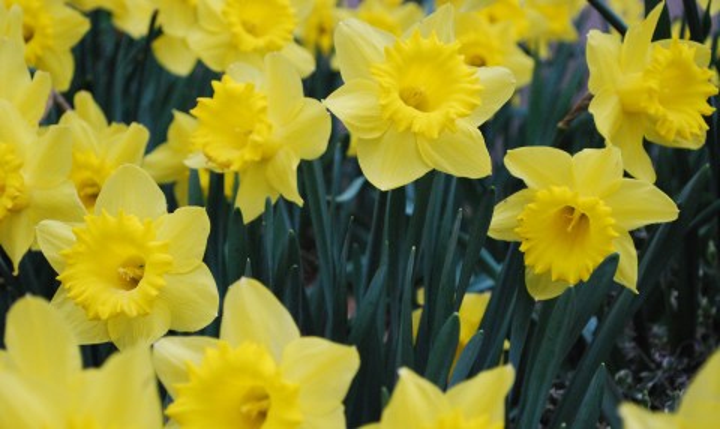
The flower center at <116, 266>: how wide?
[1] 1.9 in
[2] 3.0 in

1

